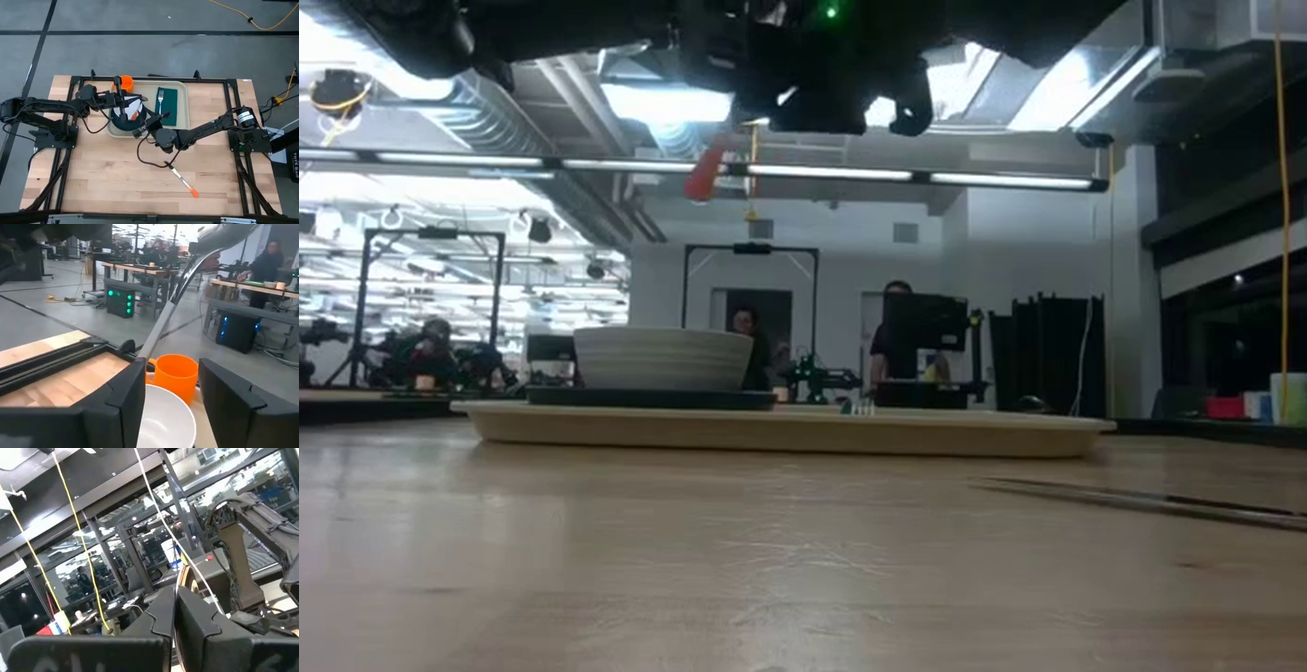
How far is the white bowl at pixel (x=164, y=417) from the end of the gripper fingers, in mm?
227 mm.
